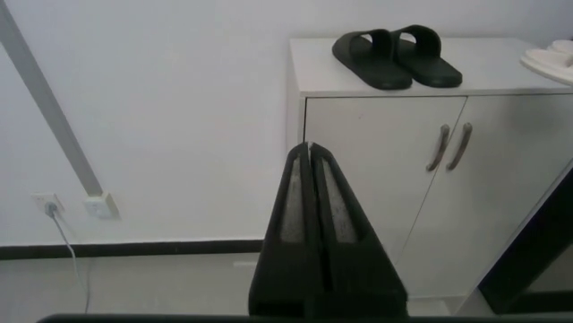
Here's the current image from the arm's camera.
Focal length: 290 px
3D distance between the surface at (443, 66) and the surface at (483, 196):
29 cm
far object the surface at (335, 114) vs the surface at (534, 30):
The surface at (534, 30)
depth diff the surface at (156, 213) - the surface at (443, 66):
47 cm
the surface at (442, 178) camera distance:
54 cm
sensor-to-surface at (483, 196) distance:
58 cm
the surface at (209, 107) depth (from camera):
72 cm
